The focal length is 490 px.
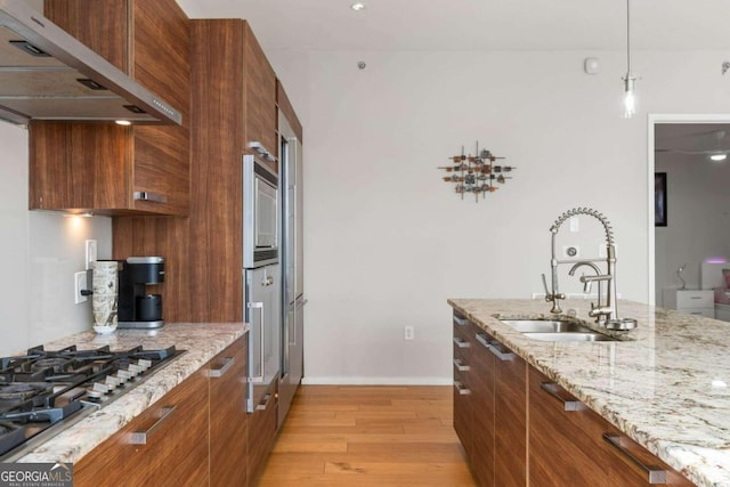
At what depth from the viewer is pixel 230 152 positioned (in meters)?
2.22

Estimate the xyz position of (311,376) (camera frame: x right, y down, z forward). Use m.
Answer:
(-0.45, 1.12, 4.15)

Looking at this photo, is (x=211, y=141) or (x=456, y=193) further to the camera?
(x=456, y=193)

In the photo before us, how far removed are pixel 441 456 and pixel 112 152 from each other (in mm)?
2253

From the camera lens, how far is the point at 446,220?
4172mm

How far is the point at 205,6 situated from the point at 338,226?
1876 millimetres

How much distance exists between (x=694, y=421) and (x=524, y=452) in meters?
0.79

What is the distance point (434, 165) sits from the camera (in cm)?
418

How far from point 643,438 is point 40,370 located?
4.56ft

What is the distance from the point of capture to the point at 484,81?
4.18 m

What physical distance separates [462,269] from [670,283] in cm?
414

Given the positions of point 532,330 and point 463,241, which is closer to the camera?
point 532,330

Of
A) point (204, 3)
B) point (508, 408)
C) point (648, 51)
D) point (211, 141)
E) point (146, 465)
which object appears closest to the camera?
point (146, 465)

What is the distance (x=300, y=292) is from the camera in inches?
149

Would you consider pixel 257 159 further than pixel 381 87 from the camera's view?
No

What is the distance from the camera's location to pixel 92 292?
1973mm

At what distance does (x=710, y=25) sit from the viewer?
3.66m

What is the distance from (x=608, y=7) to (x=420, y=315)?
8.69 ft

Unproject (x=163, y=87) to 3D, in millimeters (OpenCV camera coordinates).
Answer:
(-785, -609, 1925)

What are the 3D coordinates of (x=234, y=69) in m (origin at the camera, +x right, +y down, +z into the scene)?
(-0.59, -0.78, 2.21)

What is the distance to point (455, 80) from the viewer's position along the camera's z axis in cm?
418

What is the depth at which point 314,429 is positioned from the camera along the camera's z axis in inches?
124

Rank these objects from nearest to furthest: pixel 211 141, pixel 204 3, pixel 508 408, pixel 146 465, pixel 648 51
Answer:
1. pixel 146 465
2. pixel 508 408
3. pixel 211 141
4. pixel 204 3
5. pixel 648 51
